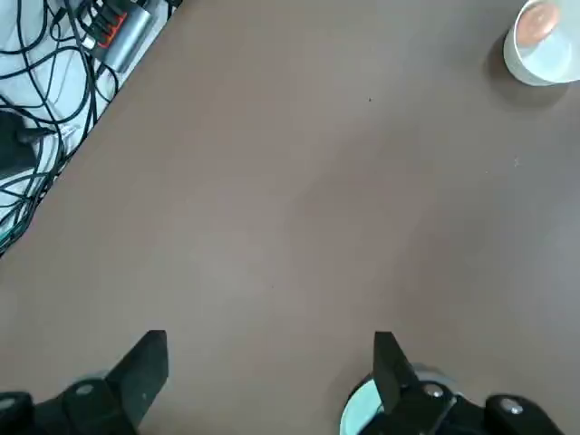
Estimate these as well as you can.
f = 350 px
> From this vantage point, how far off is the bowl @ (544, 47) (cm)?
47.6 cm
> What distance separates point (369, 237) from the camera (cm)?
51.0 cm
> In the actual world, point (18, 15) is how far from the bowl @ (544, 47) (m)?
0.742 m
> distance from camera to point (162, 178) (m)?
0.518 m
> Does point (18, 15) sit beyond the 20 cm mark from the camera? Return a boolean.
true
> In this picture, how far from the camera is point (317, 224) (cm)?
51.2 cm
